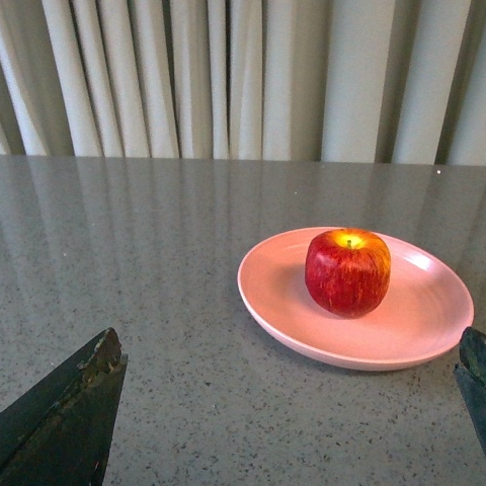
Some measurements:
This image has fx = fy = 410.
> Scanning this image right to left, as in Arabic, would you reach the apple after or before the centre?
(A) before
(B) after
A
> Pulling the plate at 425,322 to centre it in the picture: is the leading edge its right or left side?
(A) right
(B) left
B
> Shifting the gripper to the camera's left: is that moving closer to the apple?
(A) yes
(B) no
B
